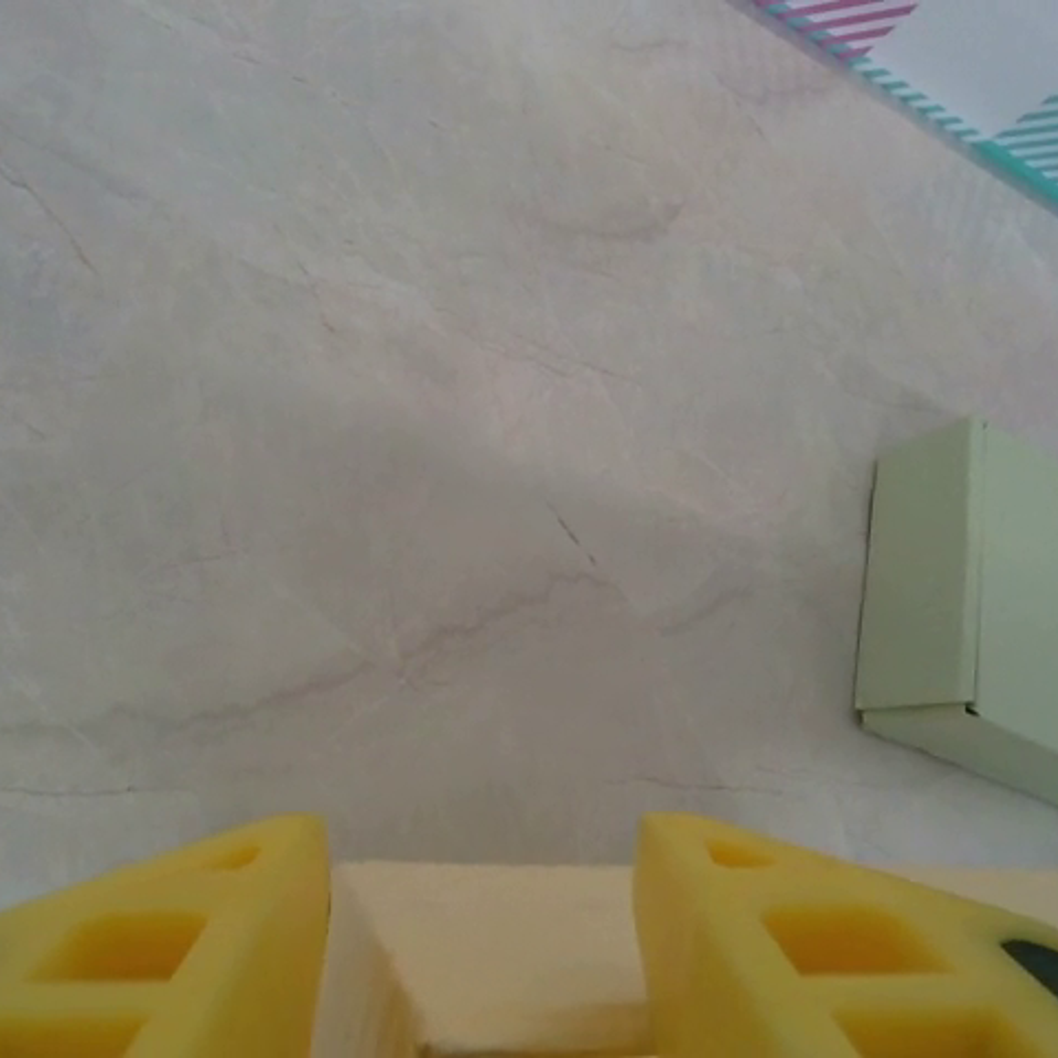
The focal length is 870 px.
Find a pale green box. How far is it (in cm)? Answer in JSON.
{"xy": [1028, 600], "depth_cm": 27.5}
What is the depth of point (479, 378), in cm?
26.1
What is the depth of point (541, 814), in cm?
23.3
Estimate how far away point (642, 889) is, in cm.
9.1
